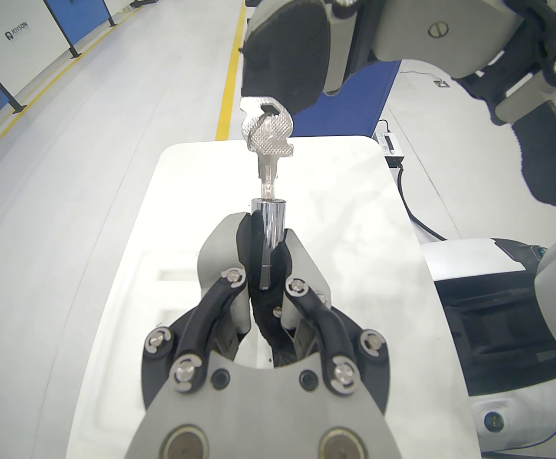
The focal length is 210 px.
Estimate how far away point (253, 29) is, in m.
0.072
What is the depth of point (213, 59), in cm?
221.5
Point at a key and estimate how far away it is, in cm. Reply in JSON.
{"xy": [267, 126], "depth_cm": 9.8}
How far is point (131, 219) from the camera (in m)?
1.195
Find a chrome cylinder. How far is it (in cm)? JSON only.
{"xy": [273, 211], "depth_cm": 10.5}
